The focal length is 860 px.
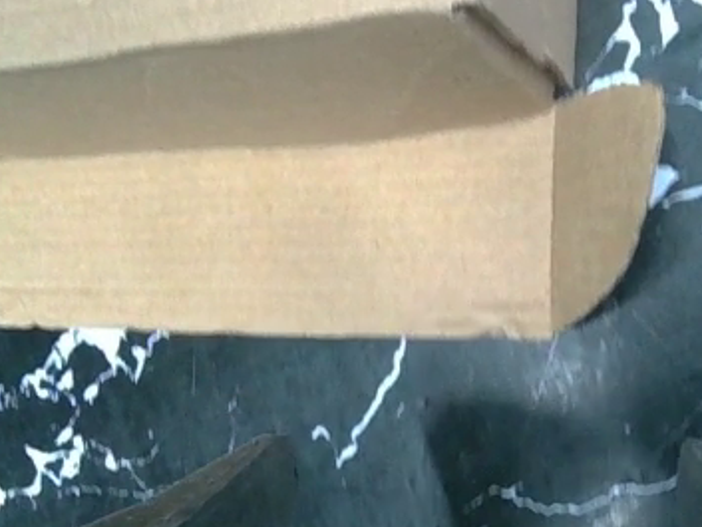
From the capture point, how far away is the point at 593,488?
6.51 inches

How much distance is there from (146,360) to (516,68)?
12.0cm

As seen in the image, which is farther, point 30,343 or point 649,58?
point 30,343

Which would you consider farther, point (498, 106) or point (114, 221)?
point (114, 221)

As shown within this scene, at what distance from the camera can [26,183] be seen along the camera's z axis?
0.243m

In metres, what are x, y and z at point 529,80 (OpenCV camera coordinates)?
(0.033, -0.034, 0.161)

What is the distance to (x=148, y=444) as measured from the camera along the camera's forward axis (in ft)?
0.730

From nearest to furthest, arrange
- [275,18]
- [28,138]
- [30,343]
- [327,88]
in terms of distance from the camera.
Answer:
1. [275,18]
2. [327,88]
3. [28,138]
4. [30,343]

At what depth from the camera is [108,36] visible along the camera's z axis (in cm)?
16.4

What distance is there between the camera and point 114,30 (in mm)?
164

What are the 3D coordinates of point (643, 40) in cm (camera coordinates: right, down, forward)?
(5.8, -4.4, 16.7)

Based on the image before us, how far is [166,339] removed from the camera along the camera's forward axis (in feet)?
0.728

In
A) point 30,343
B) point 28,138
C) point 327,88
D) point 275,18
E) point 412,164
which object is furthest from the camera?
point 30,343

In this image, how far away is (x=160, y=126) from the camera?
0.202 metres

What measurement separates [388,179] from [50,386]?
11.0 cm

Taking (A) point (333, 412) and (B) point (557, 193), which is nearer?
(B) point (557, 193)

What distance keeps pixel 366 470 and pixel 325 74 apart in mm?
85

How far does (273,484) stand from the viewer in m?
0.139

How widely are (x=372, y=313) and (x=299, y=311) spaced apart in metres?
0.019

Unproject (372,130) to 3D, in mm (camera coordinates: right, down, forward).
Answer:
(6, -28, 188)

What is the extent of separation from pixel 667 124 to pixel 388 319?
7.1 cm

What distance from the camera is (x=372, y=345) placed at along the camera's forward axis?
0.193m

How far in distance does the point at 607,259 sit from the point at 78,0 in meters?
0.105
